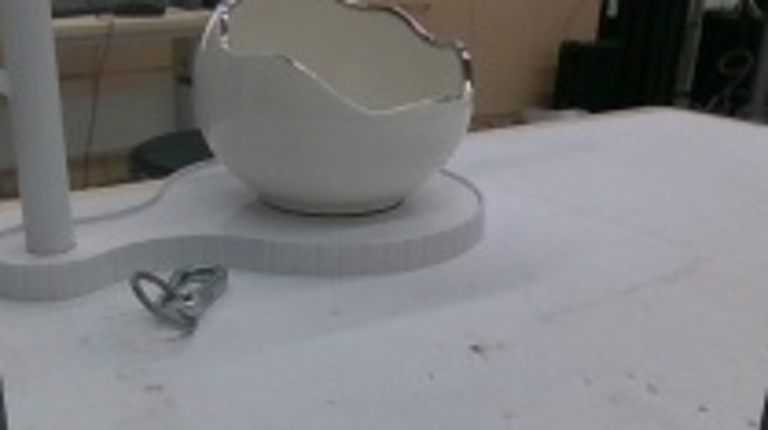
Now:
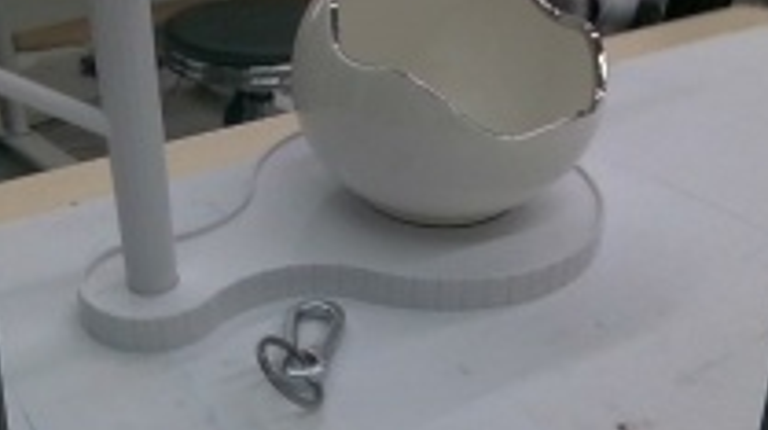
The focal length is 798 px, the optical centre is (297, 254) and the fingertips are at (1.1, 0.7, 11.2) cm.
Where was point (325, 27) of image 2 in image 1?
[216, 32]
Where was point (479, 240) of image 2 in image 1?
[364, 224]
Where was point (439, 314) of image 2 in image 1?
[319, 279]
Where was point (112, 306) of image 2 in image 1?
[6, 258]
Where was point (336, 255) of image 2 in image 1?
[226, 229]
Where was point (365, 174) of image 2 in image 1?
[260, 169]
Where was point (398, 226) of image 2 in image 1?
[291, 216]
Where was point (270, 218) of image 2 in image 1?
[172, 208]
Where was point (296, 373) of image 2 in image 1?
[172, 307]
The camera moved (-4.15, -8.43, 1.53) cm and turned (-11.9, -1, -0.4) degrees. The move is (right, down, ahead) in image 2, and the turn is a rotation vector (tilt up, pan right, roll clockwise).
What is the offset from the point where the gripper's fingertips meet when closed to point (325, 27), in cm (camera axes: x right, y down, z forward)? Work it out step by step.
In image 1: (216, 32)
Lens distortion: small
Without the rotation = (216, 32) rotated by (11.9, 1, 0.4) degrees = (226, -160)
Shift in y = -160 - 27 = -187 px
Pixels from centre = -160 - 254 = -414 px
Depth = (focal length × move down - pixels from centre × move ahead) / shift = (798 × (-8.43) - (-414) × 1.53) / (-187) = (-6727.14 - (-633.42)) / (-187) = -6093.72 / (-187) = 32.6 cm
Right of the camera = (x - centre x) × depth / focal length = (325 - 297) × 32.6 / 798 = 1.1 cm
Down from the camera = (y - centre y) × depth / focal length = (27 - 254) × 32.6 / 798 = -9.3 cm
Offset = (right, down, depth) - fingertips = (1.1, -9.3, 32.6) - (1.1, 0.7, 11.2) = (0.0, -10.0, 21.4) cm
Between the fingers? no
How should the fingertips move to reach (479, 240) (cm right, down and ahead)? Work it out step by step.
In image 1: (364, 224)
Lens distortion: small
Without the rotation = (364, 224) rotated by (11.9, 1, 0.4) degrees = (381, 55)
Shift in y = 55 - 240 = -185 px
Pixels from centre = 55 - 254 = -199 px
Depth = (focal length × move down - pixels from centre × move ahead) / shift = (798 × (-8.43) - (-199) × 1.53) / (-185) = (-6727.14 - (-304.47)) / (-185) = -6422.67 / (-185) = 34.7 cm
Right of the camera = (x - centre x) × depth / focal length = (479 - 297) × 34.7 / 798 = 7.9 cm
Down from the camera = (y - centre y) × depth / focal length = (240 - 254) × 34.7 / 798 = -0.6 cm
Offset = (right, down, depth) - fingertips = (7.9, -0.6, 34.7) - (1.1, 0.7, 11.2) = (6.8, -1.3, 23.5) cm
Between the fingers? no
